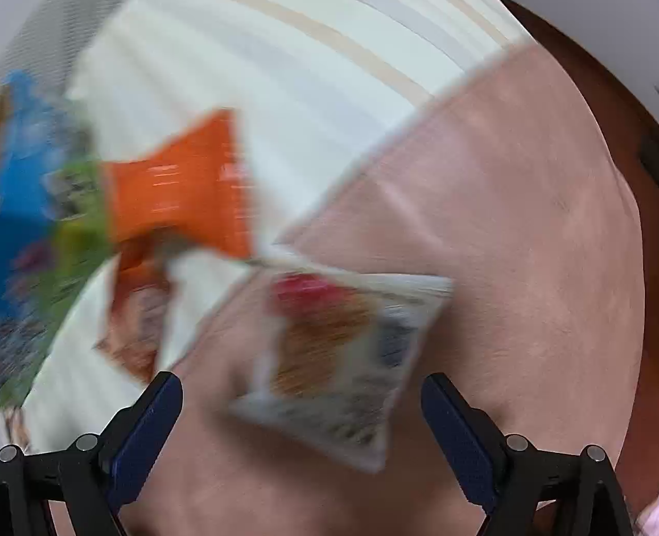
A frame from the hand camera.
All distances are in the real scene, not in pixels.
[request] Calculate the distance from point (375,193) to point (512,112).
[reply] 103 mm
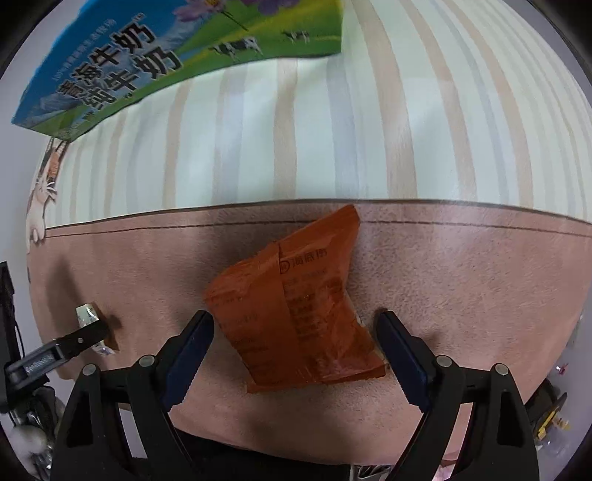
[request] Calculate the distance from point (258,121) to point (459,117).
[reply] 127 mm
